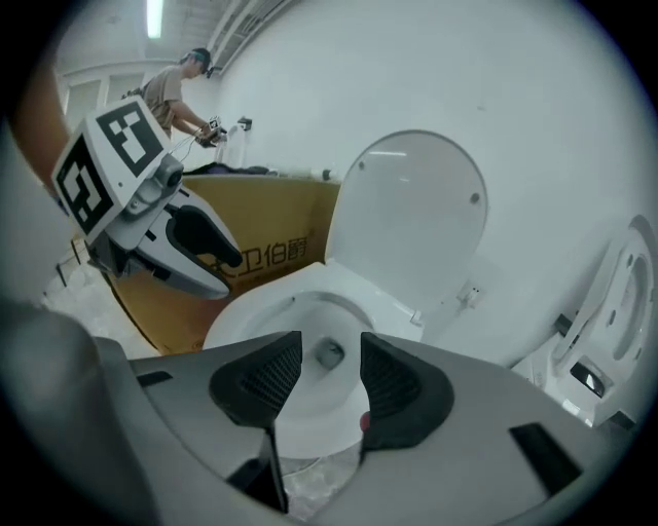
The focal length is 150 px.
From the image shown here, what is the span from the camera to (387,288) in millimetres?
391

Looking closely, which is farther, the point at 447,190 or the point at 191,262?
the point at 447,190

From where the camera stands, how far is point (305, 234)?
538 millimetres

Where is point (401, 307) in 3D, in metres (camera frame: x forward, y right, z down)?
(0.360, 0.179, 0.121)

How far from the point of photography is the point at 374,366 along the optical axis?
0.267 feet

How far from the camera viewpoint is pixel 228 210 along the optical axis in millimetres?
312

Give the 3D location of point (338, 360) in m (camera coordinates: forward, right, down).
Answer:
(0.441, 0.027, 0.319)

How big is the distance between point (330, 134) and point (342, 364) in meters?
0.961

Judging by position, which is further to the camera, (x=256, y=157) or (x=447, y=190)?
(x=256, y=157)

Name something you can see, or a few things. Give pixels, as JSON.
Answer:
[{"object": "person", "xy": [175, 86]}]

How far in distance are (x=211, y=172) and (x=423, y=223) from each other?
0.536 metres

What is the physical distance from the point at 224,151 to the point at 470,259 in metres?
1.713

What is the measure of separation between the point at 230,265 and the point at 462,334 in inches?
30.94

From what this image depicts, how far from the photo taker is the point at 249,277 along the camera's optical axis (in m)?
0.437

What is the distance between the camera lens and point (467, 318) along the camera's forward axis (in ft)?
1.512

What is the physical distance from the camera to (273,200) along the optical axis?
1.279 feet

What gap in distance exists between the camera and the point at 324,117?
63.1 centimetres

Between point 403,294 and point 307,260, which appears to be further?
point 307,260
